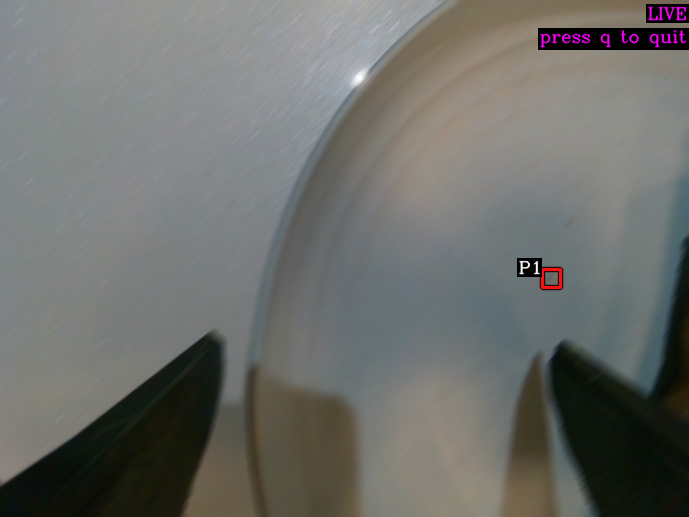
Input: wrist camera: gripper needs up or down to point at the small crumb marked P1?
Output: In the wrist camera frame, the gripper points at the small crumb marked P1 by going up.
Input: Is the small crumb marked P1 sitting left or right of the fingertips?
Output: Measured against the claw, the small crumb marked P1 lies right.
